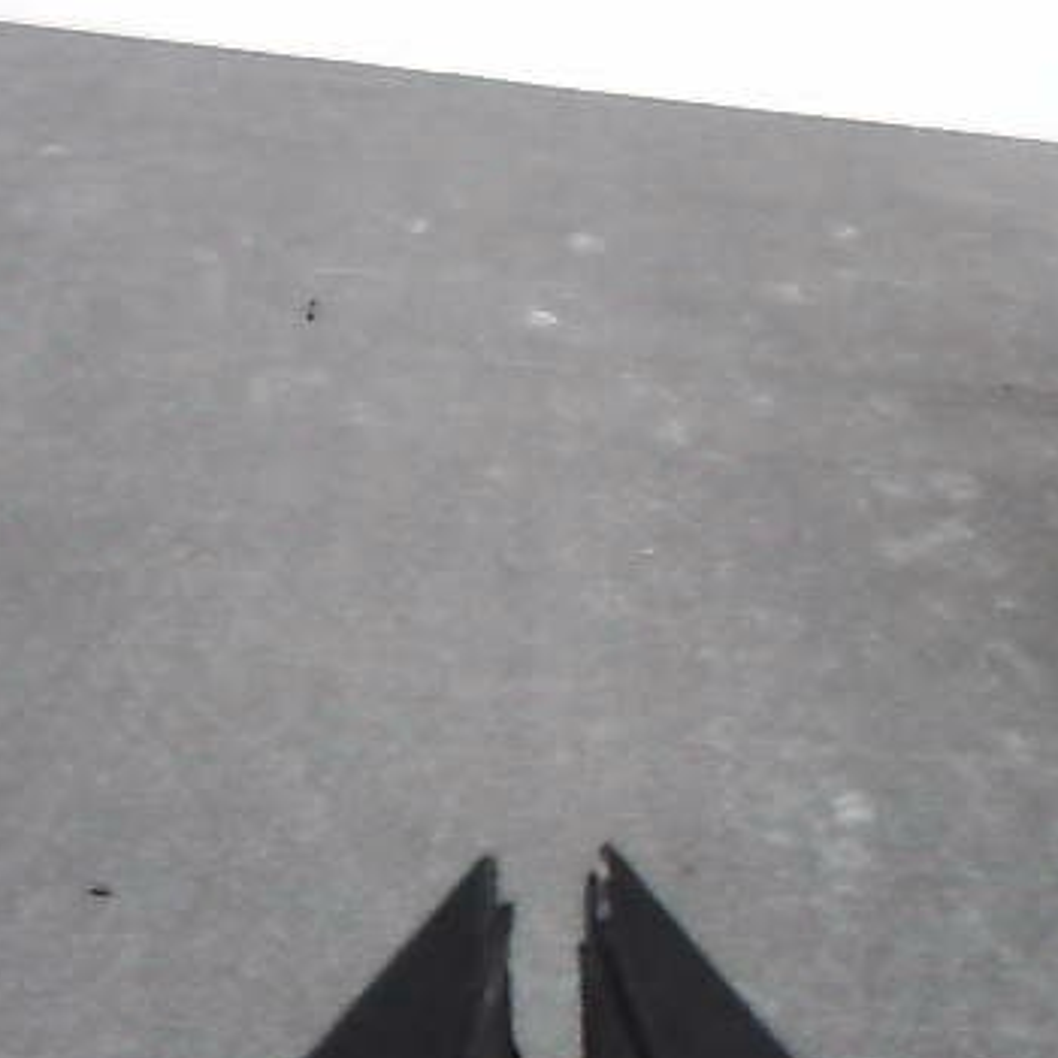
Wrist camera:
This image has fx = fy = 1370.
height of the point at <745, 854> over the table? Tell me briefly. Its height is 0 mm.
